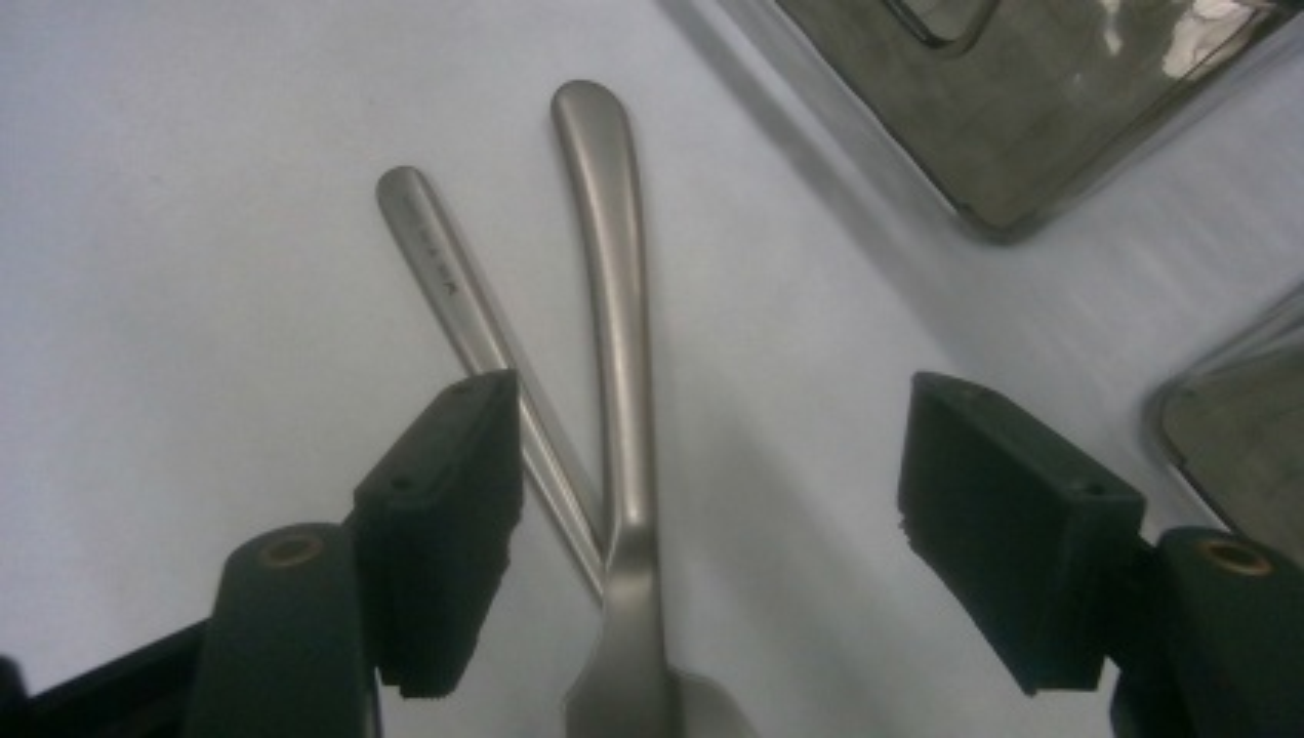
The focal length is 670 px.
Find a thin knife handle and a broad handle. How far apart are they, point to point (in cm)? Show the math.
Thin knife handle: at (419, 222), depth ≈ 16.1 cm
Broad handle: at (592, 118), depth ≈ 16.2 cm
Offset in the image plane ≈ 4.9 cm
Depth offset = 16.2 - 16.1 = 0.1 cm
Distance = √(offset in the image plane² + depth offset²) = √(4.9² + 0.1²) = 4.9 cm
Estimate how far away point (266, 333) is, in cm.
15.7
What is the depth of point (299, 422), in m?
0.15
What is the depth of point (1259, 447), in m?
0.12
